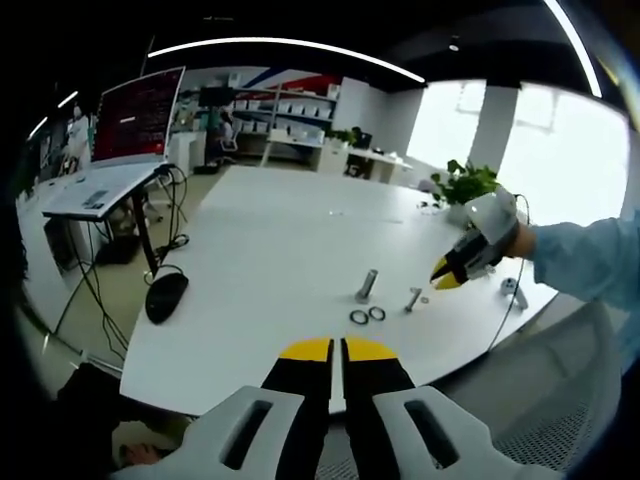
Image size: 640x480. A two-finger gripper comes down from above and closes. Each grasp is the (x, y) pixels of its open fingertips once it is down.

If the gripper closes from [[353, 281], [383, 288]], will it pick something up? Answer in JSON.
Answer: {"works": true}

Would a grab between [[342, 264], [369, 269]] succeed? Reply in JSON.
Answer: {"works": false, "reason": "misses"}

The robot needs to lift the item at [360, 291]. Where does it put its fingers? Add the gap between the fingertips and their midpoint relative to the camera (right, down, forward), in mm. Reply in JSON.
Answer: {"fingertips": [[356, 277], [381, 289]], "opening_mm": 53, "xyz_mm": [66, 76, 387]}

